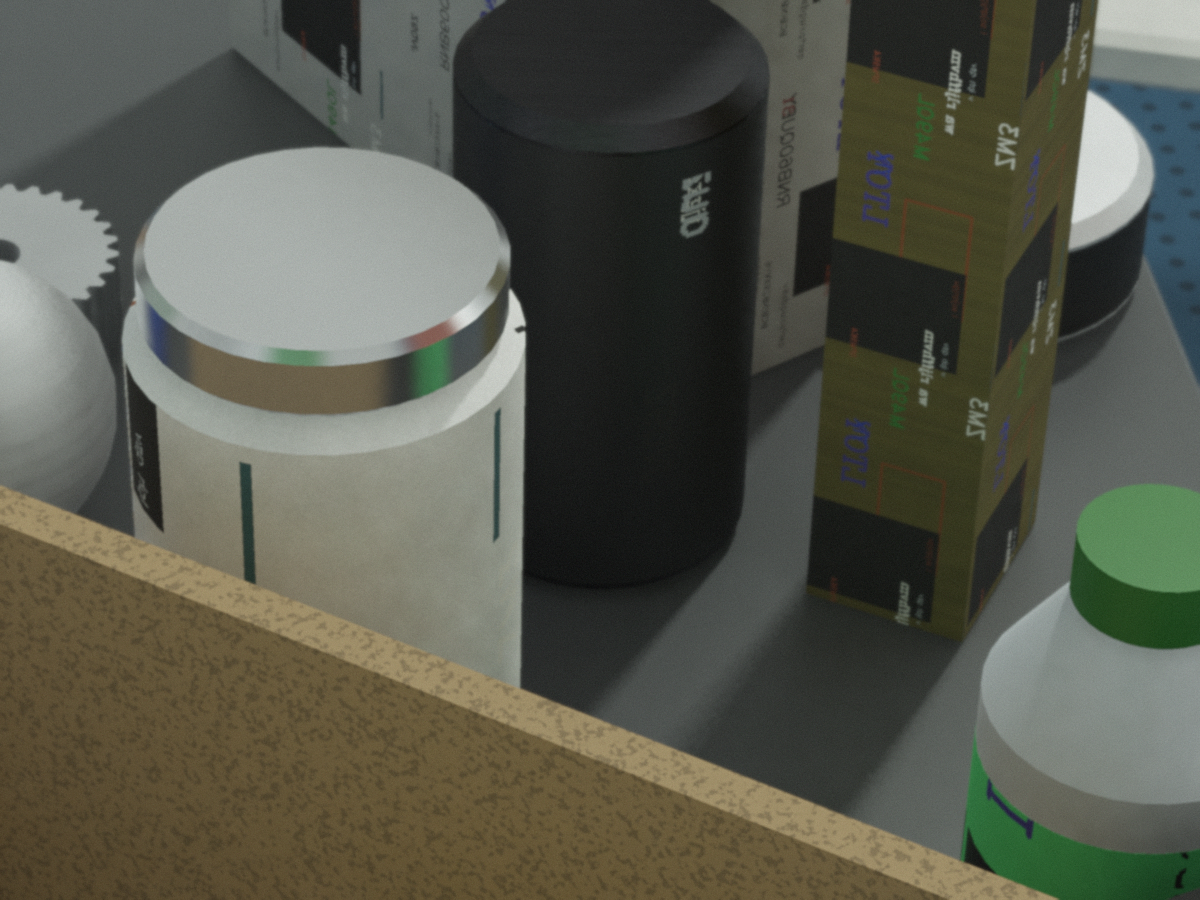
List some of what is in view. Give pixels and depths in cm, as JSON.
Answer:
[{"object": "can", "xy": [623, 268], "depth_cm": 77.5}]

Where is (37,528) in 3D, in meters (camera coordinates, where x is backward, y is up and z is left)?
(-0.656, -0.014, 0.098)

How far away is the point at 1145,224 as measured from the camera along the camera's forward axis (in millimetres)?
913

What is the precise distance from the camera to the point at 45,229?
35.29 inches

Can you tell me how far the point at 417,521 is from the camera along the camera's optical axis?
703mm

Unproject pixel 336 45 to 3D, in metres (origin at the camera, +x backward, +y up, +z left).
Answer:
(-0.957, 0.103, 0.067)

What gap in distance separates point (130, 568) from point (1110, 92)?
6.834 ft

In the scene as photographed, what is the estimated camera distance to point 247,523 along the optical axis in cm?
69.9

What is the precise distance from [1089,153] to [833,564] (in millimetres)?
148

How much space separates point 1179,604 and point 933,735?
15.5 centimetres

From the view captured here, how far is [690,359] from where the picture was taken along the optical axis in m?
0.796

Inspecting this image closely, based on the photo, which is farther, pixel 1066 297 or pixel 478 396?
pixel 1066 297

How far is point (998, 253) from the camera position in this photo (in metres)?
0.759

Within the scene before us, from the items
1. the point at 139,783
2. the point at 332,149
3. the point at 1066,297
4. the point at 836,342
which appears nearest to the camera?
the point at 139,783

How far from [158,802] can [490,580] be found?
0.282 ft

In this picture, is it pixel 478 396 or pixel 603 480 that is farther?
pixel 603 480

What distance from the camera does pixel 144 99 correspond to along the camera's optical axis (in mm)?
986

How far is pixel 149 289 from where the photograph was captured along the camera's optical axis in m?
0.694
